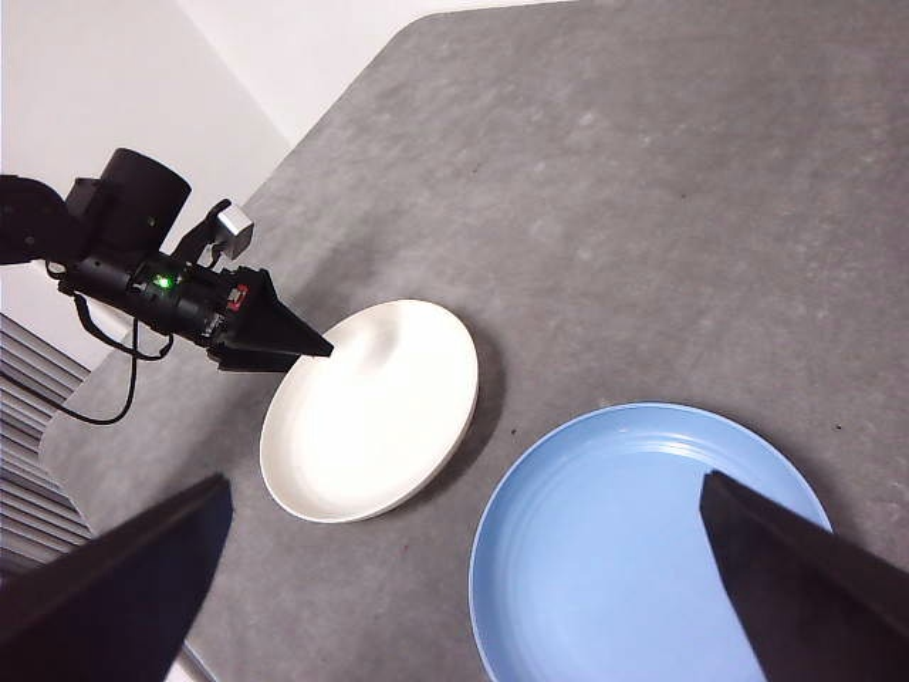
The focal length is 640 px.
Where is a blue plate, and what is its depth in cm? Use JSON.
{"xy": [594, 578], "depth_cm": 37.5}
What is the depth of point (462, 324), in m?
0.51
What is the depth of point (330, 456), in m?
0.52
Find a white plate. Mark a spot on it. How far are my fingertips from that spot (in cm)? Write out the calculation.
Where the fingertips would meet: at (470, 492), depth ≈ 12.3 cm
White plate: at (367, 419), depth ≈ 52.6 cm
Ahead = object depth − fingertip depth = 52.6 − 12.3 = 40.3 cm
Right of the fingertips ≈ -8.2 cm
Down from the fingertips ≈ 3.7 cm
Distance = √(ahead² + right² + down²) = √(40.3² + (-8.2)² + 3.7²) = 41.3 cm
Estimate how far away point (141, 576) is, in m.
0.09
